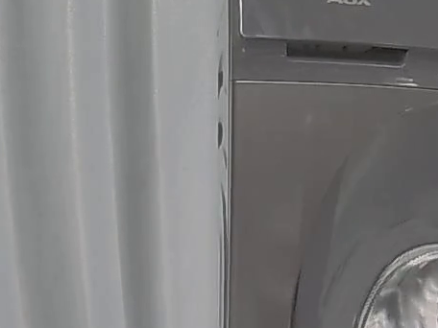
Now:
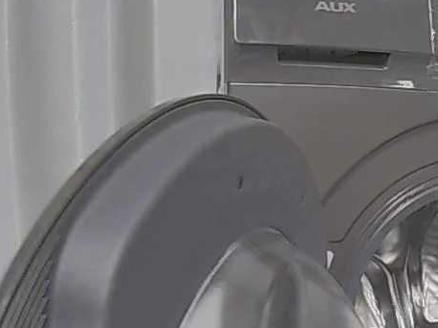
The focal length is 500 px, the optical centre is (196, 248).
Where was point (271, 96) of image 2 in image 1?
[278, 94]
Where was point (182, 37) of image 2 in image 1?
[180, 34]
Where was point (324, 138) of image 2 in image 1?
[335, 140]
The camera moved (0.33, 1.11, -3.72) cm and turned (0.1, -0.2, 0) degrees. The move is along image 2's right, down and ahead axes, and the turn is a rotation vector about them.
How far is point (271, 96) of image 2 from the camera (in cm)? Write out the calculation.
Match in image 1: (278, 94)
Lens distortion: too large to triangulate
Estimated depth ≈ 50.6 cm
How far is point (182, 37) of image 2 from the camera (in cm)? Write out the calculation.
Match in image 1: (180, 34)
Lens distortion: too large to triangulate
Estimated depth ≈ 93.1 cm
